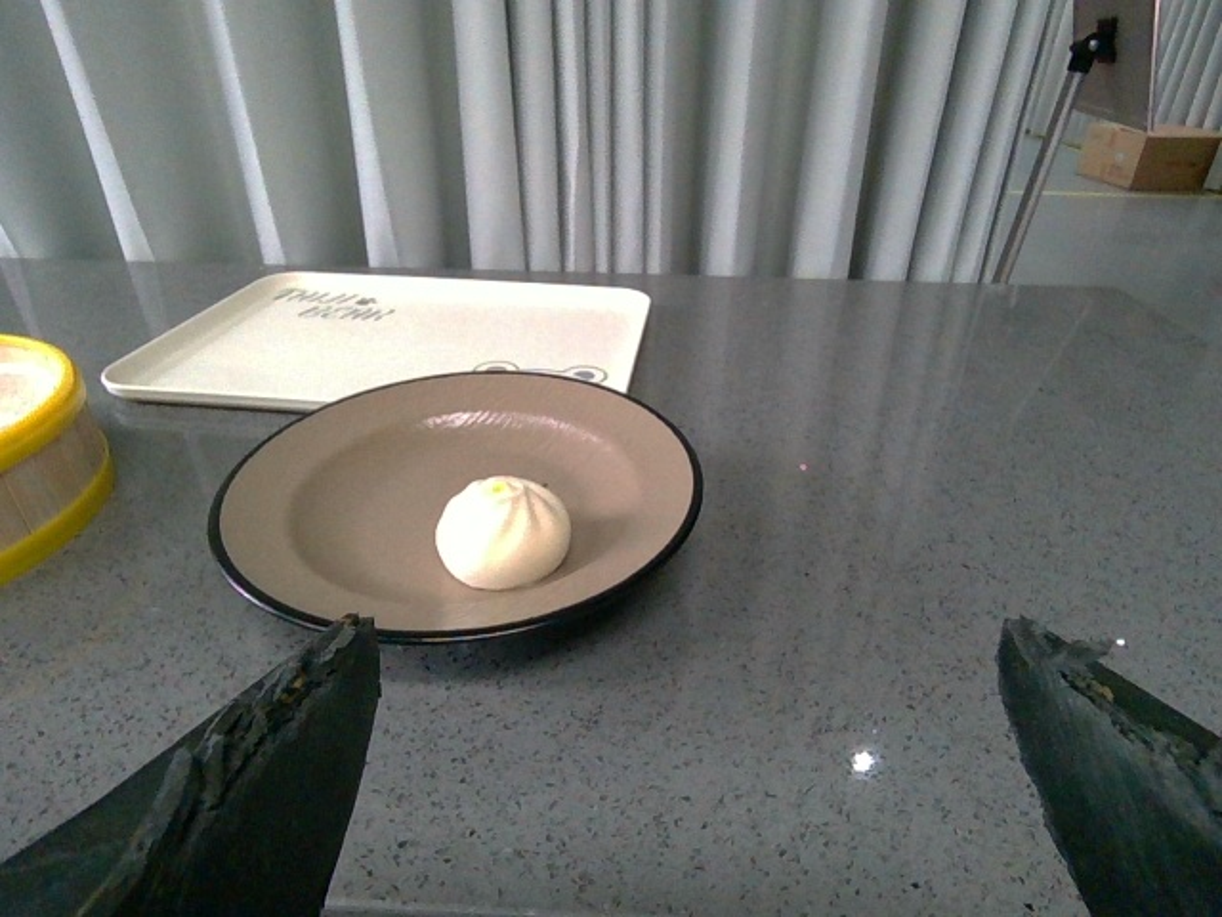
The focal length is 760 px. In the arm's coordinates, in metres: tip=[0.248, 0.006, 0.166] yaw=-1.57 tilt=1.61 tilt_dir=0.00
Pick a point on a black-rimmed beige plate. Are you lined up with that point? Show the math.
Black-rimmed beige plate: at (325, 516)
Where the gripper would land if lowered straight down: below the picture
Gap right in the picture ≈ -0.150 m
Gap up in the picture ≈ 0.235 m
Picture right, in the arm's axes = (cos(yaw), sin(yaw)) = (cos(-1.57), sin(-1.57)) = (0.001, -1.000)
Picture up, in the arm's axes = (-sin(yaw), cos(yaw)) = (1.000, 0.001)
Move = gap right × picture right + gap up × picture up = -0.150 × (0.001, -1.000) + 0.235 × (1.000, 0.001) = (0.235, 0.150) m
New position = tip + move = (0.248, 0.006) + (0.235, 0.150) = (0.483, 0.156) m
Distance to move = √(0.235² + 0.150²) = 0.279 m
Lined up (within 0.02 m)? 0.279 ≥ 0.02, so no
